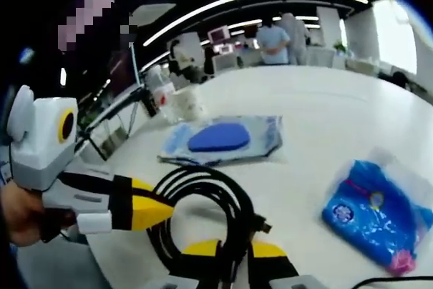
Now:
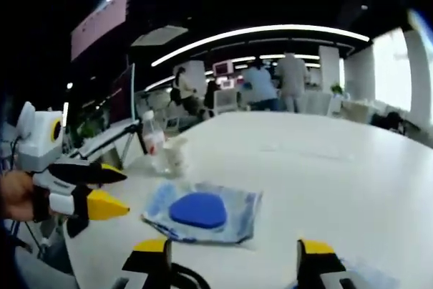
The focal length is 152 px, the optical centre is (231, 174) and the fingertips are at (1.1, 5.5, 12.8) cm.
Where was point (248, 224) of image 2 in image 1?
[275, 136]
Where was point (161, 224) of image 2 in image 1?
[180, 157]
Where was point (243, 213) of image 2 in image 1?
[267, 131]
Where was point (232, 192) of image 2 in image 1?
[252, 118]
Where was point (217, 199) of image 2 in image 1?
[238, 125]
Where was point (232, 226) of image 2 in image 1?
[258, 142]
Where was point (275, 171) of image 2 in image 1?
[290, 103]
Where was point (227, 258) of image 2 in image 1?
[258, 173]
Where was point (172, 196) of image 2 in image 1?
[189, 133]
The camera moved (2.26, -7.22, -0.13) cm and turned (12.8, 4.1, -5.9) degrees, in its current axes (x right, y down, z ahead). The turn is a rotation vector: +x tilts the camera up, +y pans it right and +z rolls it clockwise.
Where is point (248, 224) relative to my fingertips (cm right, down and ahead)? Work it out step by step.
Match in image 1: (275, 136)
Lens distortion: too large to triangulate
Depth ≈ 20.6 cm
Right of the camera ≈ 2.4 cm
Down from the camera ≈ 7.2 cm
Offset = (right, down, depth) - fingertips = (2.4, 7.2, 20.6) - (1.1, 5.5, 12.8) = (1.3, 1.7, 7.8) cm
Between the fingers? no
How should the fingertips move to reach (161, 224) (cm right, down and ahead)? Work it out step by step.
Match in image 1: (180, 157)
Lens distortion: too large to triangulate
Depth ≈ 23.5 cm
Right of the camera ≈ -12.4 cm
Down from the camera ≈ 8.9 cm
Offset = (right, down, depth) - fingertips = (-12.4, 8.9, 23.5) - (1.1, 5.5, 12.8) = (-13.5, 3.4, 10.7) cm
Between the fingers? no
